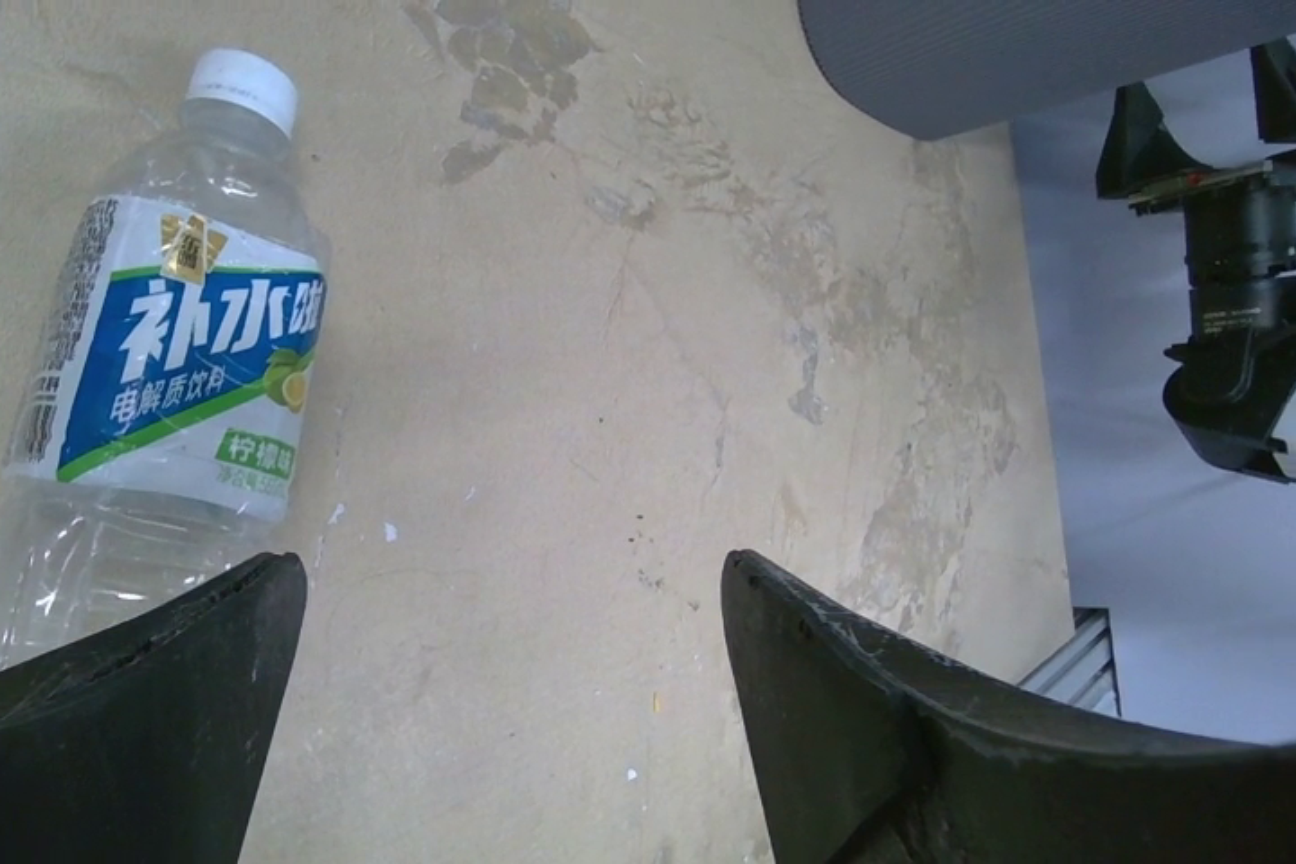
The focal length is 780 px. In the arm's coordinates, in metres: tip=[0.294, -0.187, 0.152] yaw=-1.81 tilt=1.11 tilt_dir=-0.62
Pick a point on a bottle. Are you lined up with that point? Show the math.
Bottle: pixel (153, 449)
Spot straight below the gripper: (271, 556)
Error right in the picture ≈ -0.051 m
Error up in the picture ≈ 0.026 m
Picture right, in the arm's axes = (cos(yaw), sin(yaw)) = (cos(-1.81), sin(-1.81)) = (-0.237, -0.972)
Picture up, in the arm's axes = (-sin(yaw), cos(yaw)) = (0.972, -0.237)
Move = error right * picture right + error up * picture up = -0.051 * (-0.237, -0.972) + 0.026 * (0.972, -0.237) = (0.037, 0.043) m
Goal = tip + move = (0.294, -0.187) + (0.037, 0.043) = (0.331, -0.144) m
Distance to move = sqrt(0.037^2 + 0.043^2) = 0.057 m
Lined up (within 0.02 m)? 0.057 >= 0.02, so no
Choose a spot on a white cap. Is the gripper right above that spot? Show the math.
White cap: pixel (238, 80)
Spot straight below the gripper: (271, 556)
Error right in the picture ≈ -0.034 m
Error up in the picture ≈ 0.134 m
Picture right, in the arm's axes = (cos(yaw), sin(yaw)) = (cos(-1.81), sin(-1.81)) = (-0.237, -0.972)
Picture up, in the arm's axes = (-sin(yaw), cos(yaw)) = (0.972, -0.237)
Move = error right * picture right + error up * picture up = -0.034 * (-0.237, -0.972) + 0.134 * (0.972, -0.237) = (0.138, 0.001) m
Goal = tip + move = (0.294, -0.187) + (0.138, 0.001) = (0.432, -0.186) m
Distance to move = sqrt(0.138^2 + 0.001^2) = 0.138 m
Lined up (within 0.02 m)? 0.138 >= 0.02, so no
